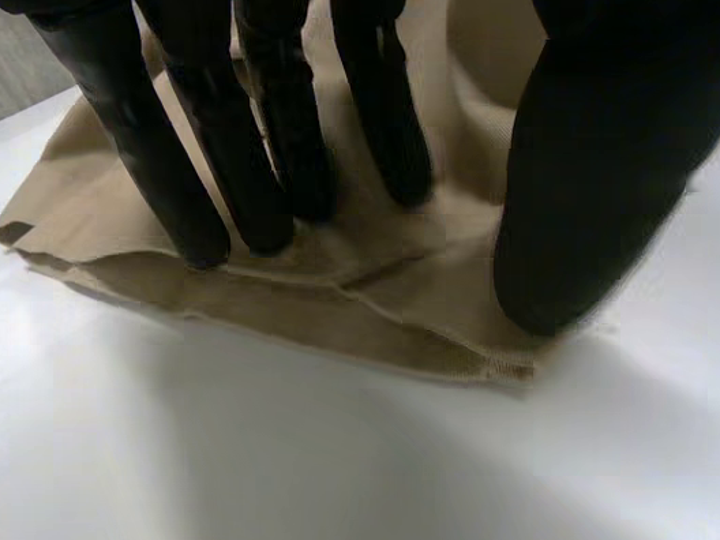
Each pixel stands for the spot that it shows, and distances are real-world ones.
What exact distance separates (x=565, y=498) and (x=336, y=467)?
0.184 feet

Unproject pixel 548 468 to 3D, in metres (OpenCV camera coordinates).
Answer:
(0.046, 0.049, 0.129)

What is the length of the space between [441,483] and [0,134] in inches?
22.25

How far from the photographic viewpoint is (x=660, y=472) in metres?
0.125

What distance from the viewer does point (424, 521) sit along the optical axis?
12.4cm

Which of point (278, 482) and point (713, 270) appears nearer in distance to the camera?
point (278, 482)

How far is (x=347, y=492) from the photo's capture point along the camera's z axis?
131 millimetres

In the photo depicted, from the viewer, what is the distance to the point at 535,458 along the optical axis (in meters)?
0.132

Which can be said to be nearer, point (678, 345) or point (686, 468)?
point (686, 468)

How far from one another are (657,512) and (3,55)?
28.06 inches

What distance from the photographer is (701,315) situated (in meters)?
0.156

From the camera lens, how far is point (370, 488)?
5.17 inches

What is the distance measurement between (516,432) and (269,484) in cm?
6.5

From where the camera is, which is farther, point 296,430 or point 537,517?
point 296,430

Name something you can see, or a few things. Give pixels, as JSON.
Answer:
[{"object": "tan cloth", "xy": [330, 311]}]

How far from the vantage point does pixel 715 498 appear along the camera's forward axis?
0.118 meters

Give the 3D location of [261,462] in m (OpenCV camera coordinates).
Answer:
(-0.026, 0.051, 0.141)

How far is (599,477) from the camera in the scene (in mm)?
126
